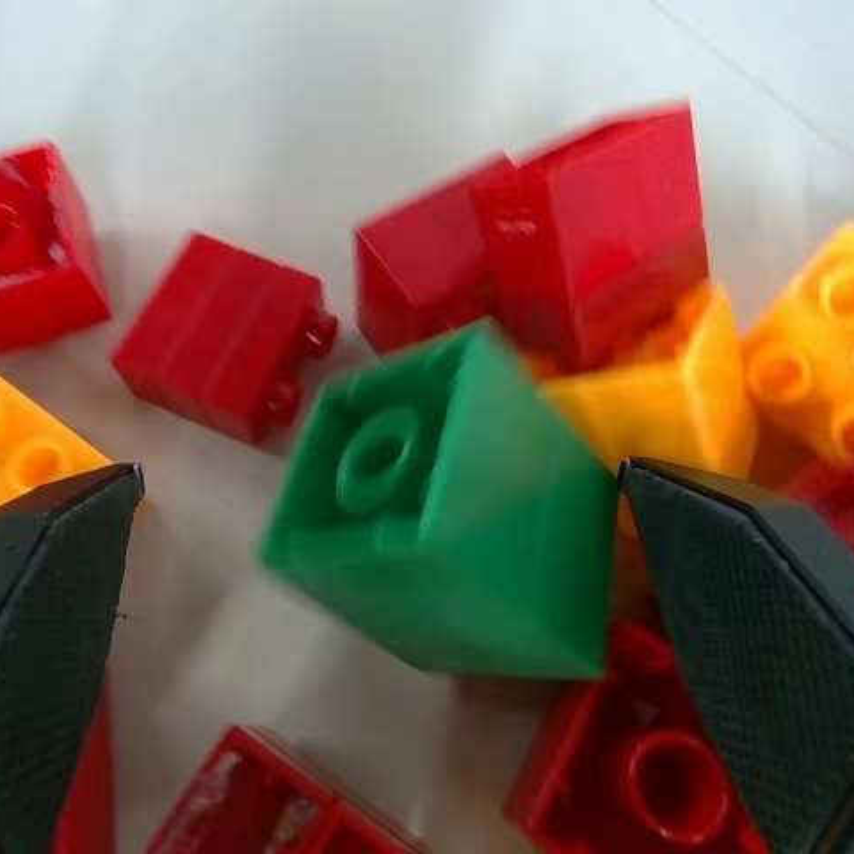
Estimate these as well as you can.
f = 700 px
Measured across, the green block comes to 4.8 cm.
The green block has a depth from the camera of 7.8 cm.
